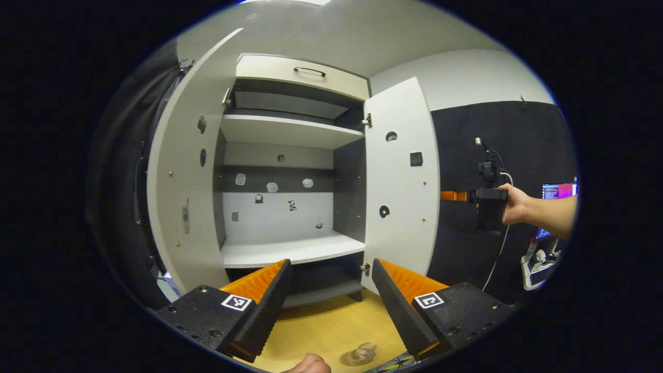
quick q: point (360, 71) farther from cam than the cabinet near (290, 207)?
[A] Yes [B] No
[A]
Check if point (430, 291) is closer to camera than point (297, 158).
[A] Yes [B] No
[A]
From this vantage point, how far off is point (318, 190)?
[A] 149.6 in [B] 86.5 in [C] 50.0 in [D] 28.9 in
[D]
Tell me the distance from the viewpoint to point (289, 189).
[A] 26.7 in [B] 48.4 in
[A]
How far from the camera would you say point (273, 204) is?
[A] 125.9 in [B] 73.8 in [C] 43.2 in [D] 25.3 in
[D]
